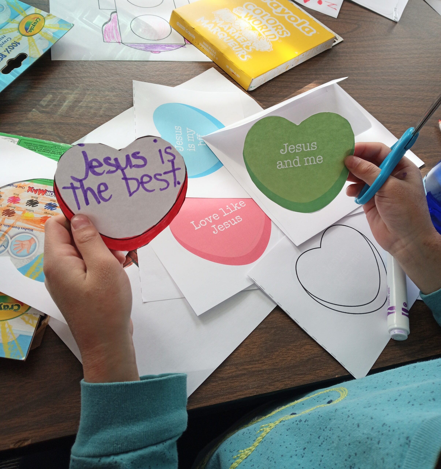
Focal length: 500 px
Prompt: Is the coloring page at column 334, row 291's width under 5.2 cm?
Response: No.

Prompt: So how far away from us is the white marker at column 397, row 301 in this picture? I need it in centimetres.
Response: 41.6 cm.

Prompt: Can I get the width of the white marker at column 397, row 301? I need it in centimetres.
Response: 1.6 cm.

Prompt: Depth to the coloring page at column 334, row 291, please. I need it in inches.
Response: 16.7 in.

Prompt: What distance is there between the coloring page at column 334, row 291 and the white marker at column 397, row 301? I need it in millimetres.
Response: 52 mm.

